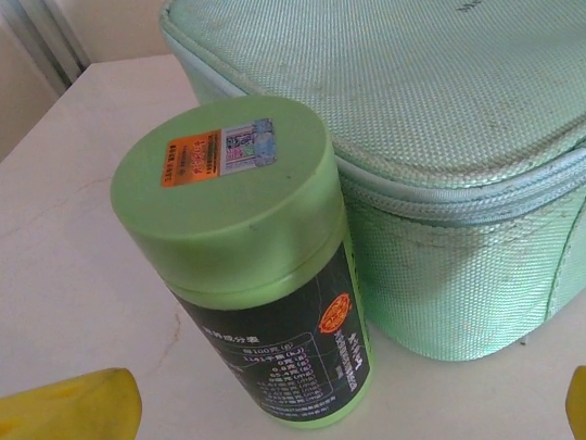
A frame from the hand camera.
**Left of the end effector or right of it, where's the green-lidded bottle at pixel 241,265?**
left

**how far forward along the tool axis is the green-lidded bottle at pixel 241,265 relative to the finger tips**
0.008 metres

**Looking through the wrist camera, do I go up or down to face the case at pixel 453,134 head-on?**
up

**The case at pixel 453,134 is to the right of the end effector, true? Return a boolean.**
true

**Forward distance along the gripper's pointing direction, fingertips to the case at pixel 453,134?**
0.041 metres

